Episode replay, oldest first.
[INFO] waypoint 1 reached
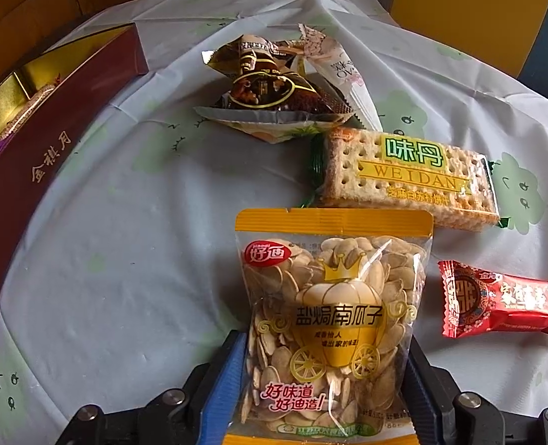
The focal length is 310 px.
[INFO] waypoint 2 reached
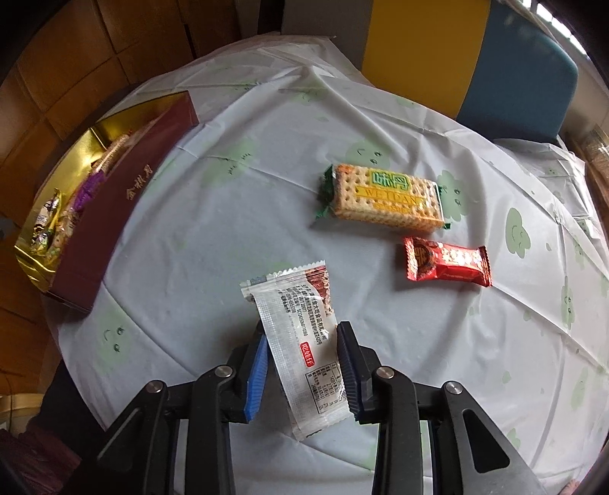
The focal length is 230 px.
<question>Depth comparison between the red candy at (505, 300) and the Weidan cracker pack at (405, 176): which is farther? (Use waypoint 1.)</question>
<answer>Weidan cracker pack</answer>
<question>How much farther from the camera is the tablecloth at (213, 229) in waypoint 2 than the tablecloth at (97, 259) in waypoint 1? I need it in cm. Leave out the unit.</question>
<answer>3.0</answer>
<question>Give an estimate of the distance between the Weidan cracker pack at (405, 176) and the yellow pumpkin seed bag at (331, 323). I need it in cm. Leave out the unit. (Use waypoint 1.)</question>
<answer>8.0</answer>
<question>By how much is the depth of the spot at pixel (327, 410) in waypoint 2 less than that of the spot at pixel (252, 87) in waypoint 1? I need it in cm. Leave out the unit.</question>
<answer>4.0</answer>
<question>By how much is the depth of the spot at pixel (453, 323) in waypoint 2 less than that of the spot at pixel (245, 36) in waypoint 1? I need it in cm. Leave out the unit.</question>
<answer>3.2</answer>
